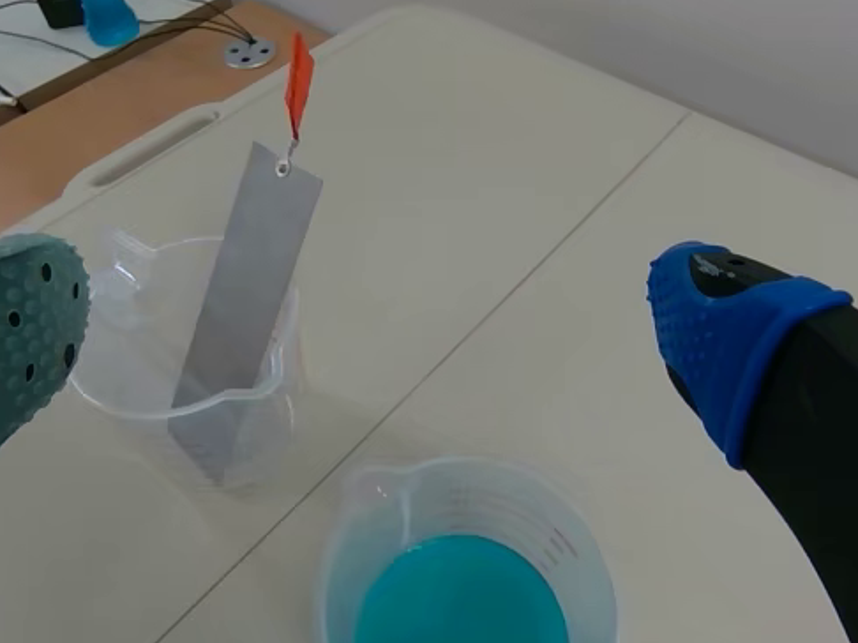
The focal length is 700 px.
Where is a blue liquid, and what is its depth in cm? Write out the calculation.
Location: (459, 606)
Edges: (362, 605), (558, 605)
Apparent size = 558 − 362 = 196 px
Actual size ≈ 7.2 cm
Distance from the camera = focal length × actual size ÷ apparent size = 700 × 7.2 ÷ 196 = 25.7 cm
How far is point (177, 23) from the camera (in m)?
0.995
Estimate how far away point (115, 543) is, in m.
0.304
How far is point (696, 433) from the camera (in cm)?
33.4
